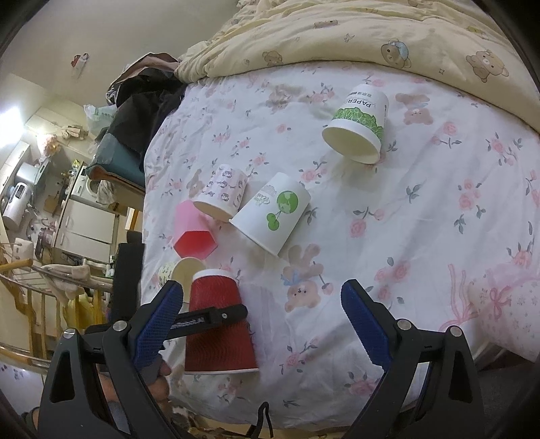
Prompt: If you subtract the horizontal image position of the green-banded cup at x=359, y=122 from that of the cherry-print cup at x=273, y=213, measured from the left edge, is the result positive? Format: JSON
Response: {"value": "no"}

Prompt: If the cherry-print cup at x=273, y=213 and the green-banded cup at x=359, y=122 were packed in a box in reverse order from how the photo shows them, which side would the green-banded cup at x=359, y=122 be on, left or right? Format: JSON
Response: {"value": "left"}

